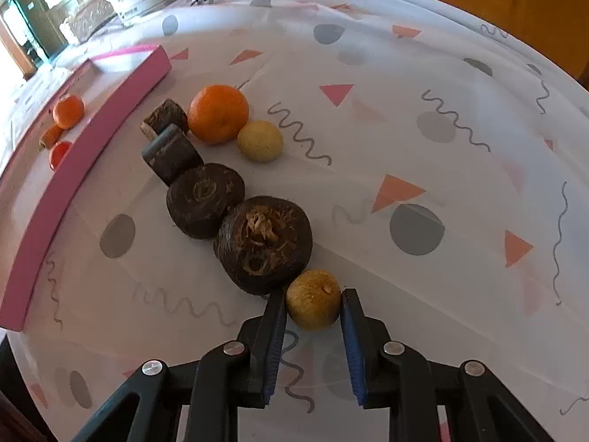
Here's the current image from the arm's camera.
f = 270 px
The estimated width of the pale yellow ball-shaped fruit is 2.6 cm.
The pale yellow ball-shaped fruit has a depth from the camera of 15.2 cm.
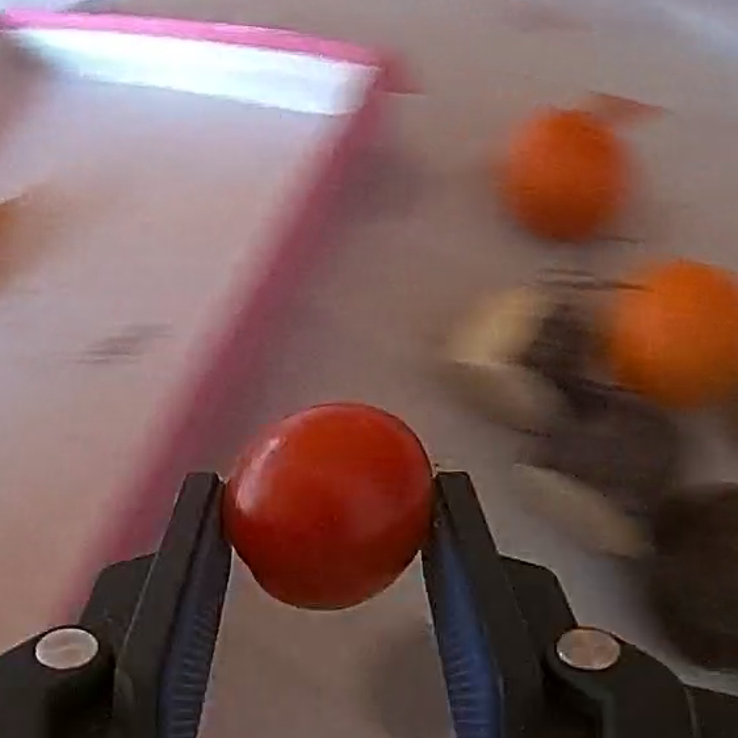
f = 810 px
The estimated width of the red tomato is 3.0 cm.
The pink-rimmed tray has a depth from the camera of 22.6 cm.
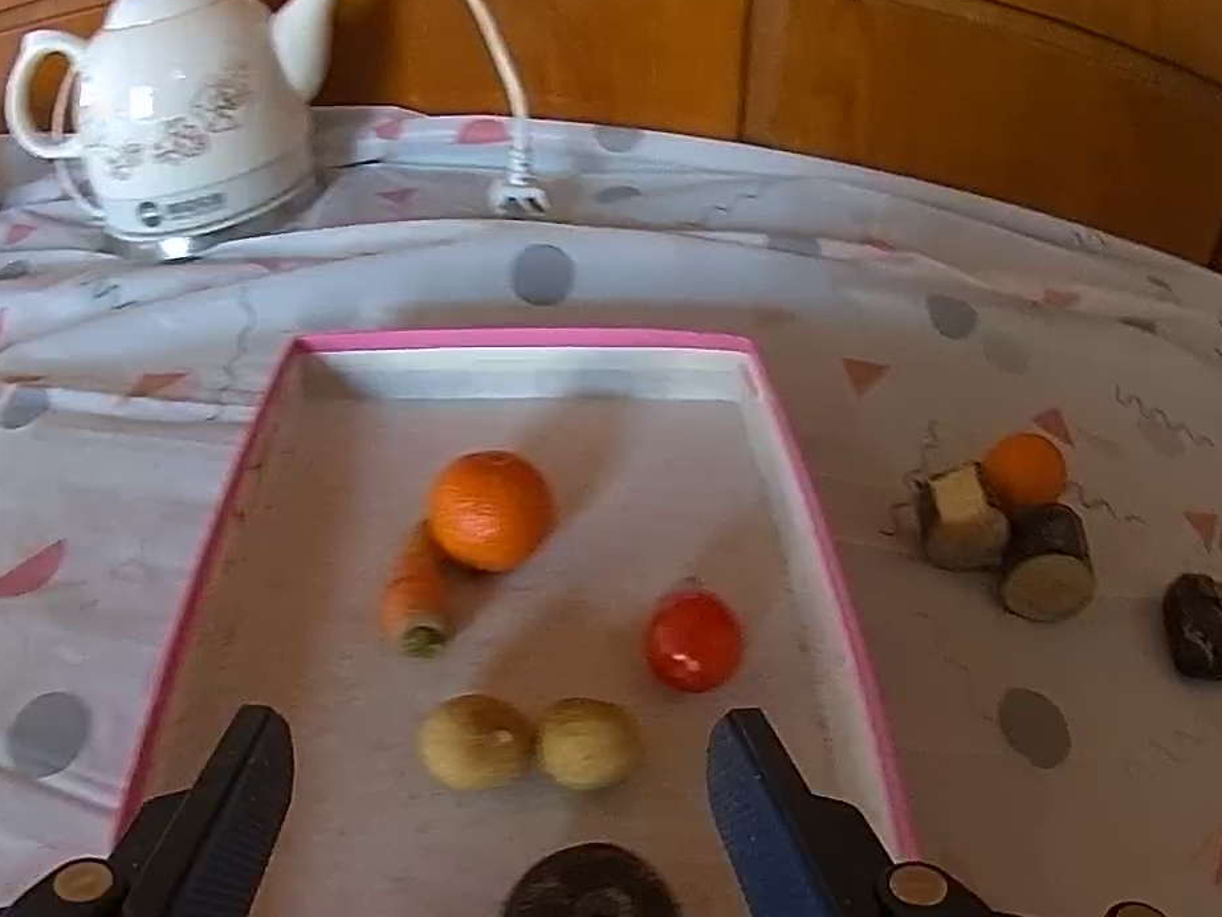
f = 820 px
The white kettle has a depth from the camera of 40.1 cm.
